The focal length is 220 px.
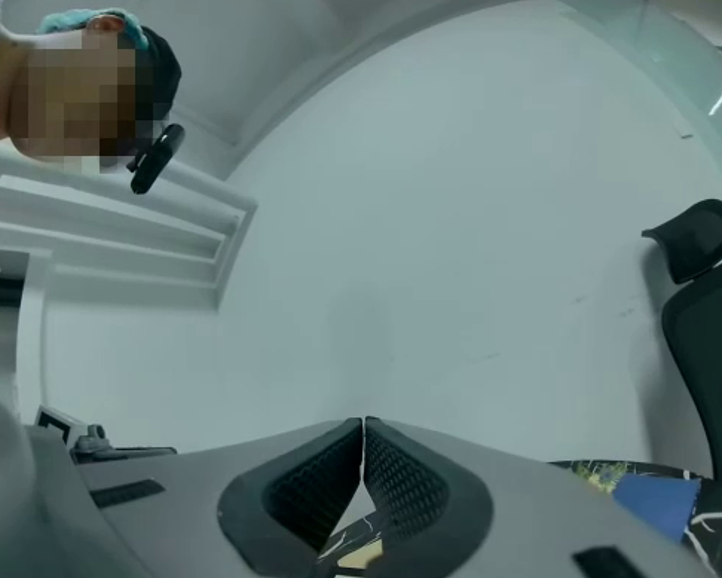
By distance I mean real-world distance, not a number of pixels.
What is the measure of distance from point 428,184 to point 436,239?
0.195 metres

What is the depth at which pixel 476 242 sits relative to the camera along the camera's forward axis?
59.7cm

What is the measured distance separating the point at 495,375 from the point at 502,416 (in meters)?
0.120

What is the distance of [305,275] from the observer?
35.14 inches

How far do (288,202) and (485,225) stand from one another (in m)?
0.840

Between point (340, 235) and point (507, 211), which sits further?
point (340, 235)

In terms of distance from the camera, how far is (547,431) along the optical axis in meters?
0.423

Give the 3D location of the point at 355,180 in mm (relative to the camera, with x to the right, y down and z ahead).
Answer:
(-21, -422, 833)

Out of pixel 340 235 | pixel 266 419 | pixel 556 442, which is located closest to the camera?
pixel 556 442

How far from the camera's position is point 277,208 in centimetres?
104.8

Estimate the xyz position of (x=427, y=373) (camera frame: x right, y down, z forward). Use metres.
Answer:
(0.194, 0.248, 0.615)

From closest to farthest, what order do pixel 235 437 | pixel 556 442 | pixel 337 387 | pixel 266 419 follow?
1. pixel 556 442
2. pixel 337 387
3. pixel 266 419
4. pixel 235 437

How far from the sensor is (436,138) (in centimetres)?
69.3

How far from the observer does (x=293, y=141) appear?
107.6 cm

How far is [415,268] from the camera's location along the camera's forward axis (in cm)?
67.7

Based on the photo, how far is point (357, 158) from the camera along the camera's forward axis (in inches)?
33.32

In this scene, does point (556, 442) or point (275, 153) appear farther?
point (275, 153)

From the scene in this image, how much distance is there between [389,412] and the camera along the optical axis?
0.651 m

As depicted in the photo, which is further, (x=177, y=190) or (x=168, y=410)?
(x=177, y=190)

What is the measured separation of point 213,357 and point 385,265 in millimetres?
1171

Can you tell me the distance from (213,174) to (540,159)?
1.937m

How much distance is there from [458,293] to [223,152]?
207.5 centimetres

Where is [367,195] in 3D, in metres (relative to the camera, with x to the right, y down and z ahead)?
(0.023, -0.344, 0.796)
